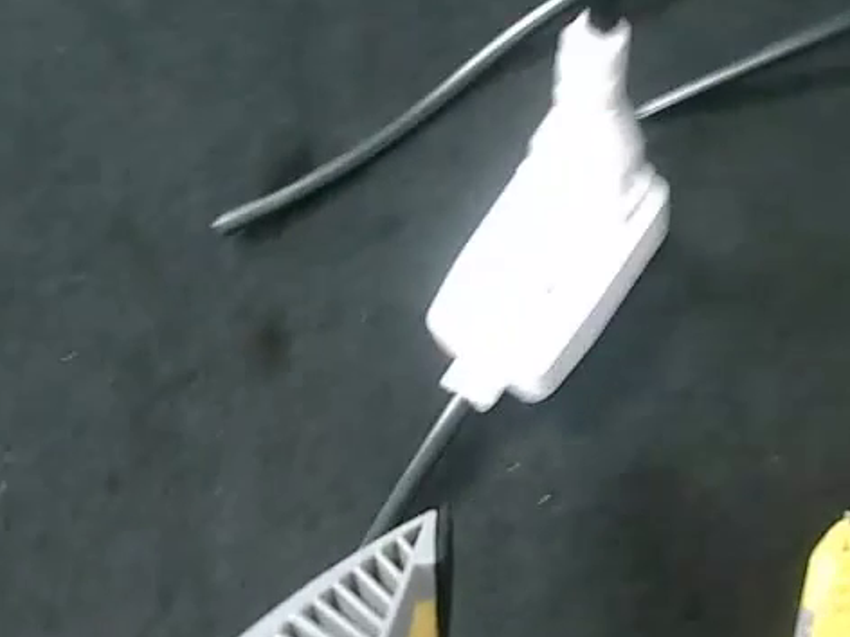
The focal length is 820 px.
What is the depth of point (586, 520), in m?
0.166
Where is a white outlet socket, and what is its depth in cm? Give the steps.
Position in the image: (551, 272)
Edges: (502, 193), (647, 262)
Span in the image = sqrt((647 - 502)**2 + (262 - 193)**2) = 161 px
Actual span ~ 3.3 cm
Distance = focal length * actual span / span in the image = 820 * 3.3 / 161 = 16.8 cm
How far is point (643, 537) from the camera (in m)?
0.162
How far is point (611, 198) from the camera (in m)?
0.155
